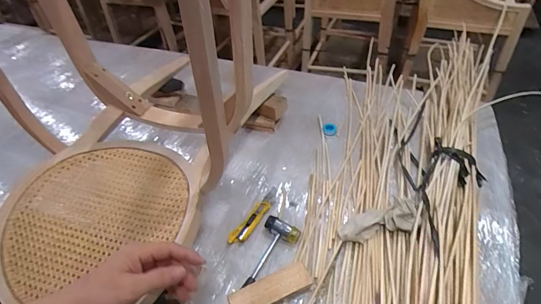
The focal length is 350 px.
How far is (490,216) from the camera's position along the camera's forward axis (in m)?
0.81

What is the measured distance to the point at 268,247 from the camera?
2.528 ft

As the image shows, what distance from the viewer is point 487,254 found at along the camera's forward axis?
74.3 cm

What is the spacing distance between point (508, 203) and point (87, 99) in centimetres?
135.9

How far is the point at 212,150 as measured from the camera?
2.225ft

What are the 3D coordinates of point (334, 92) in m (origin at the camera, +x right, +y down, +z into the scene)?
(0.223, -0.209, 1.205)

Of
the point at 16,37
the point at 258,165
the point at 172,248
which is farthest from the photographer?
the point at 16,37

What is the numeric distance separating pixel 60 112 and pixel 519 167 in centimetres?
222.1

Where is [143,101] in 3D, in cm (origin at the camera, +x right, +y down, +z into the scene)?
(-36.2, -14.2, 98.2)

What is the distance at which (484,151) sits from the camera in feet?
3.10

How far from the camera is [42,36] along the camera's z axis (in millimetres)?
1648

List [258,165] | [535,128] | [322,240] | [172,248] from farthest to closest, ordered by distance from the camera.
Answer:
[535,128] > [258,165] > [322,240] > [172,248]

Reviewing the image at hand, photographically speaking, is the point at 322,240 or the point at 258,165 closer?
the point at 322,240

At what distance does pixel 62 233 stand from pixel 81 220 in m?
0.04

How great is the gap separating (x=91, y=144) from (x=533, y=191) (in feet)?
6.65

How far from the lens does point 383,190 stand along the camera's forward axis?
0.84 metres

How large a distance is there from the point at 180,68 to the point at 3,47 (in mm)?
1030

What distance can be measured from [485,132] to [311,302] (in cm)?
73.0

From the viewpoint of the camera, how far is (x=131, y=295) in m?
0.40

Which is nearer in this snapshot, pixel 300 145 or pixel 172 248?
pixel 172 248

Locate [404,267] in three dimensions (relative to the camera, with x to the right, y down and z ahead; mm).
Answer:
(268, 232, 692)

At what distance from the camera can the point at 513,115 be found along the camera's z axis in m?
2.23

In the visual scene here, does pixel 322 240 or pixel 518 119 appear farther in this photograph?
pixel 518 119
